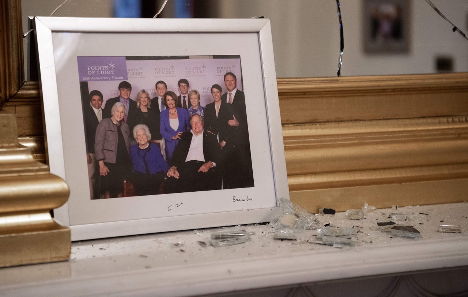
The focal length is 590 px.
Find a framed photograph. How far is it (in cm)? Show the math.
Location: (137, 114)
Opposite edges: (40, 84), (283, 161)
Apparent span = √((283 − 40)² + (161 − 84)²) = 255 px
Actual span ≈ 40.1 cm
Distance from the camera = focal length × actual span ÷ apparent span = 590 × 40.1 ÷ 255 = 92.8 cm
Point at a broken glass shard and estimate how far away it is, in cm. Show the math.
Location: (333, 241)
Opposite edges: (310, 239), (355, 243)
Apparent span = √((355 − 310)² + (243 − 239)²) = 45 px
Actual span ≈ 6.2 cm
Distance from the camera = focal length × actual span ÷ apparent span = 590 × 6.2 ÷ 45 = 81.3 cm
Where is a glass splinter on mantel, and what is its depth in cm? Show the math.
Location: (294, 218)
Opposite edges: (279, 214), (321, 224)
Apparent span = √((321 − 279)² + (224 − 214)²) = 43 px
Actual span ≈ 6.9 cm
Distance from the camera = focal length × actual span ÷ apparent span = 590 × 6.9 ÷ 43 = 94.7 cm
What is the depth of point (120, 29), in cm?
91.8
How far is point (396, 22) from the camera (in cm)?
111.7
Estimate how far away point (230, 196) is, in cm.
93.8
